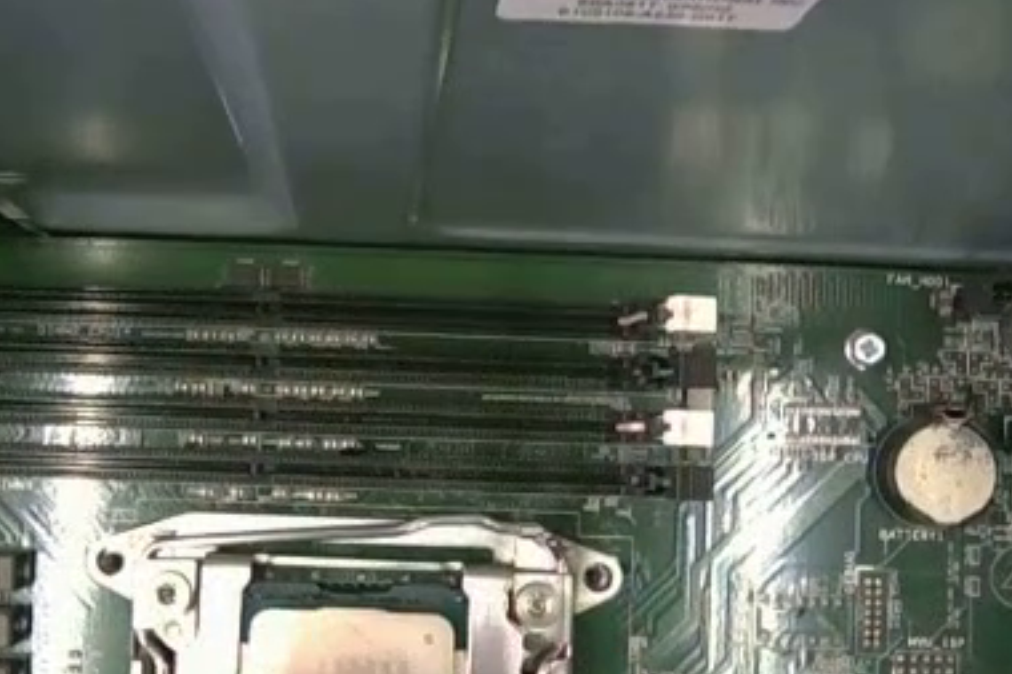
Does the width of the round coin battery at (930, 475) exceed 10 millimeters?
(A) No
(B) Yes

B

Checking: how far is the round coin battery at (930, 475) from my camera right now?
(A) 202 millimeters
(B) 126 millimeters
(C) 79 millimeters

A

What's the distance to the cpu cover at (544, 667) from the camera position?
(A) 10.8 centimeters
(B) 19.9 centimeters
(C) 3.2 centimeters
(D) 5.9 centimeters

B

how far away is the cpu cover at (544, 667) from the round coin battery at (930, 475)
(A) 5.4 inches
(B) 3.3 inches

B

